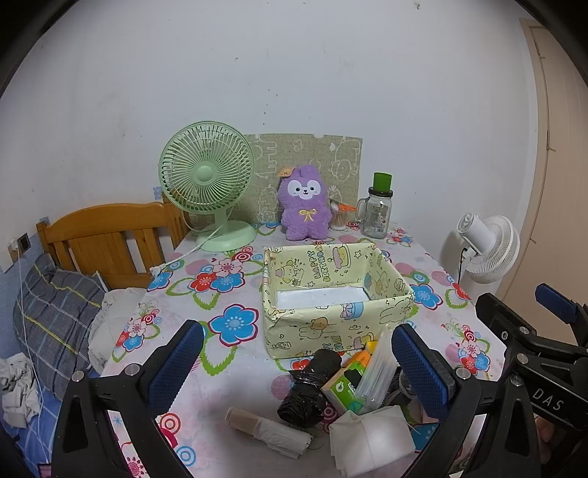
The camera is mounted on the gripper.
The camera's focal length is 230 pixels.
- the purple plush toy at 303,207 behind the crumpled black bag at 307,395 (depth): 37.3 cm
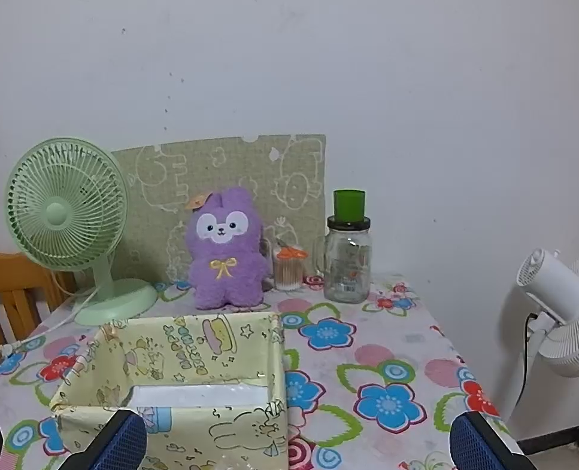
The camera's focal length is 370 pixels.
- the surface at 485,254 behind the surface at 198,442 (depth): 50.5 cm
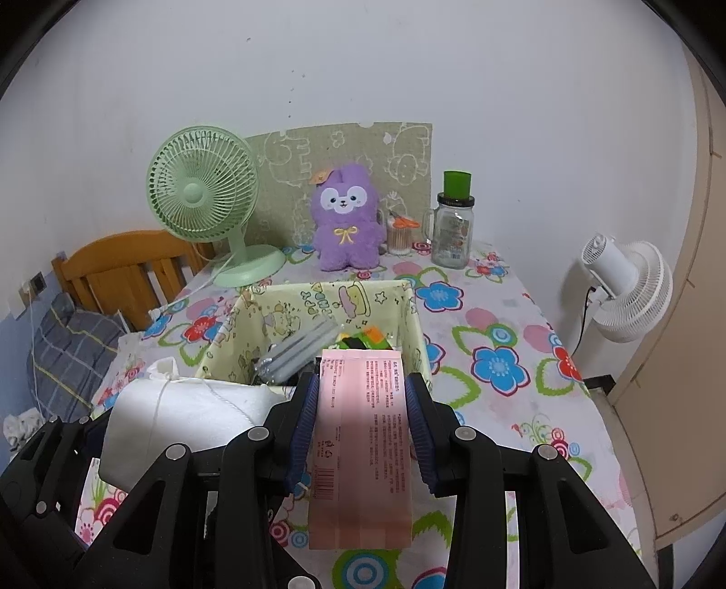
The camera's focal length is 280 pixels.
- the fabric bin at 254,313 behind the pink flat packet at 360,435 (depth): 21.7 cm
